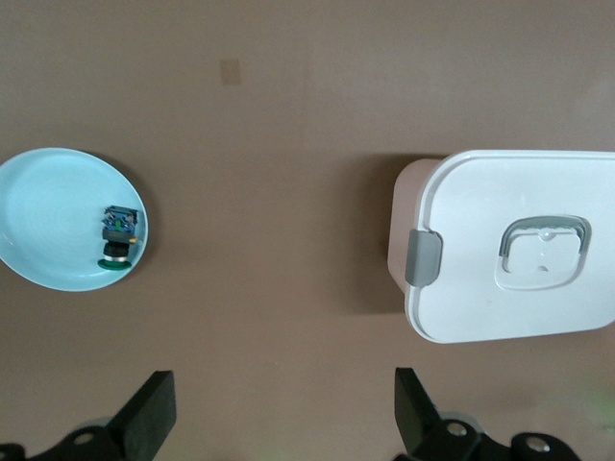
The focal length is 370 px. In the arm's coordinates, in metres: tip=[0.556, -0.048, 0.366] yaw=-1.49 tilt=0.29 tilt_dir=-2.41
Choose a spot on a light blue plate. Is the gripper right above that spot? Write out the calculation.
Light blue plate: pixel (56, 189)
Spot straight below the gripper: (254, 197)
Gap right in the picture: about -0.245 m
Gap up in the picture: about 0.025 m
Picture right, in the arm's axes = (cos(yaw), sin(yaw)) = (cos(-1.49), sin(-1.49)) = (0.081, -0.997)
Picture up, in the arm's axes = (-sin(yaw), cos(yaw)) = (0.997, 0.081)
Move = gap right * picture right + gap up * picture up = -0.245 * (0.081, -0.997) + 0.025 * (0.997, 0.081) = (0.005, 0.246) m
Goal = tip + move = (0.556, -0.048) + (0.005, 0.246) = (0.561, 0.198) m
Distance to move = sqrt(0.005^2 + 0.246^2) = 0.246 m
Lined up (within 0.02 m)? 0.246 >= 0.02, so no
